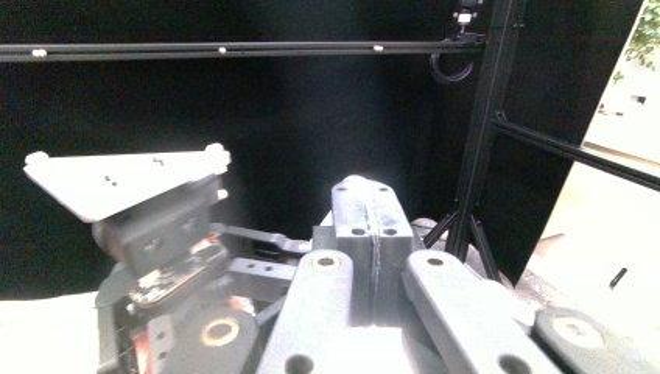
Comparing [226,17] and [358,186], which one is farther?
[226,17]

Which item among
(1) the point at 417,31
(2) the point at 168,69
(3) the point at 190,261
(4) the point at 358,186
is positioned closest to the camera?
(4) the point at 358,186

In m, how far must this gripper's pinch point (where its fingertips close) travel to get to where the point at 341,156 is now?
1.293

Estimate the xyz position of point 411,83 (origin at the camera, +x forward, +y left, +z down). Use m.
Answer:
(1.376, -0.335, -0.419)

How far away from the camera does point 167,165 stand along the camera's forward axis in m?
0.151

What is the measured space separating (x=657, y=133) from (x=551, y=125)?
18.28 inches

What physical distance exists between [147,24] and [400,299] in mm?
1177

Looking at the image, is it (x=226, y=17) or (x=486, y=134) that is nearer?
(x=226, y=17)

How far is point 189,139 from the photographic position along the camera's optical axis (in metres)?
1.156

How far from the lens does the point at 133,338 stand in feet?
0.509

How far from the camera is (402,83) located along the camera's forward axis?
1.360 metres

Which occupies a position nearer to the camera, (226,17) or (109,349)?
(109,349)

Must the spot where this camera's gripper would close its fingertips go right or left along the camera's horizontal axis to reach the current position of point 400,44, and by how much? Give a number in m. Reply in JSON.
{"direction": "right", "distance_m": 0.254}

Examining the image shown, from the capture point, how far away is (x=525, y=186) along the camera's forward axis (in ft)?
4.283

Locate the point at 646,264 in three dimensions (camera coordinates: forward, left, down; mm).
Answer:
(1253, -1181, 289)

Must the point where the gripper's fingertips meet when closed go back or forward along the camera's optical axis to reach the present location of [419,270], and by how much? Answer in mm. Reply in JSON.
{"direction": "back", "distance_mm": 43}

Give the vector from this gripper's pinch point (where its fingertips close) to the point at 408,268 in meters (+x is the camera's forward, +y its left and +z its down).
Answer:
(-0.040, -0.008, 0.011)

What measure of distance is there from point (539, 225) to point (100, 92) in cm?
157.0

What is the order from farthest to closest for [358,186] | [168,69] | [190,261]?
1. [168,69]
2. [190,261]
3. [358,186]

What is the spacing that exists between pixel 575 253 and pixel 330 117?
1.545m

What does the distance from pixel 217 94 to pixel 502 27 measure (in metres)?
1.055

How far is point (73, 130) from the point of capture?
1.025m

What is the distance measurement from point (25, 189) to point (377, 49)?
123.6cm

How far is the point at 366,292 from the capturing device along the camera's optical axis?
0.083 m

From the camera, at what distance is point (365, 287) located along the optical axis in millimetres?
83

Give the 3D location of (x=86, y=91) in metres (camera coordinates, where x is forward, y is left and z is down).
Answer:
(0.994, 0.720, -0.282)

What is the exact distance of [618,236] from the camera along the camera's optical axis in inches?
52.35
